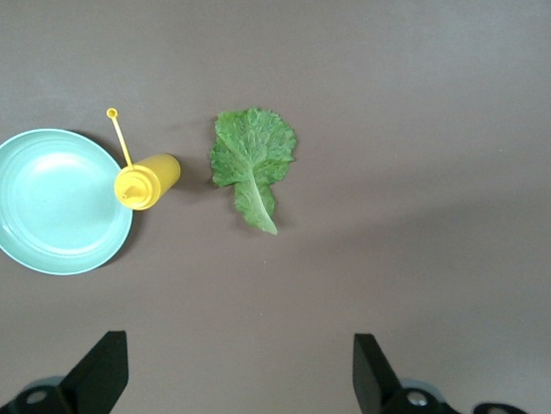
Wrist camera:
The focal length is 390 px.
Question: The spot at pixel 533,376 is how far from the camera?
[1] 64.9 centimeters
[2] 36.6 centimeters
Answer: [1]

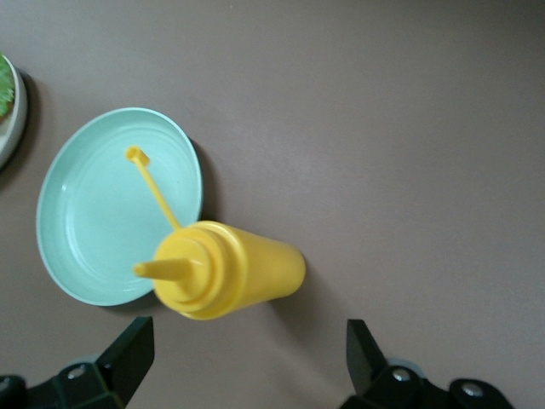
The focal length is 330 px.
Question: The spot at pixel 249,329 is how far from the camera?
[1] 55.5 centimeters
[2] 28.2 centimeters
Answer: [2]

